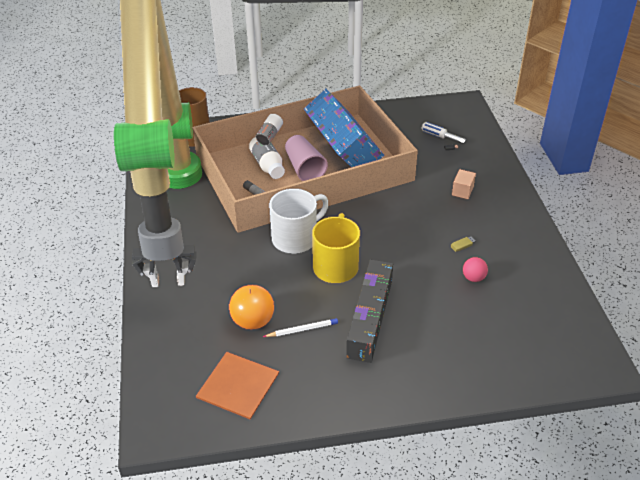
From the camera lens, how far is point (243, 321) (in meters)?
1.296

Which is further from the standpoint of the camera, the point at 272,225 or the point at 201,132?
the point at 201,132

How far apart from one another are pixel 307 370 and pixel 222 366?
136mm

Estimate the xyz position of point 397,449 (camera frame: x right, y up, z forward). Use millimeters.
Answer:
(189, -512, 1947)

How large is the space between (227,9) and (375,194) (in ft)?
5.542

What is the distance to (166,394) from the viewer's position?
48.78 inches

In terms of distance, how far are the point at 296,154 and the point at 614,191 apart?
1475mm

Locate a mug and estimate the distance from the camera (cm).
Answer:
[335, 259], 136.9 cm

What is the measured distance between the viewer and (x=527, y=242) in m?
1.480

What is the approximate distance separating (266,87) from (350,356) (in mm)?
2031

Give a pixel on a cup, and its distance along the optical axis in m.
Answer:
(299, 156), 1.581 m

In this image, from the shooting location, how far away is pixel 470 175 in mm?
1569

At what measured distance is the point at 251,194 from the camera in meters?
1.585

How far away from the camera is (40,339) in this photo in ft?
7.257

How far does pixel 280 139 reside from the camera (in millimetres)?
1718

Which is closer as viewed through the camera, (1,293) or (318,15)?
(1,293)

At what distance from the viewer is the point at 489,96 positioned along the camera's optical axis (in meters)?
3.072

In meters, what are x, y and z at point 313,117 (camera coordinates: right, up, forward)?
(-0.013, 0.253, 1.647)

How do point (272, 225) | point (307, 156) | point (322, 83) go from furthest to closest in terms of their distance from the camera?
1. point (322, 83)
2. point (307, 156)
3. point (272, 225)
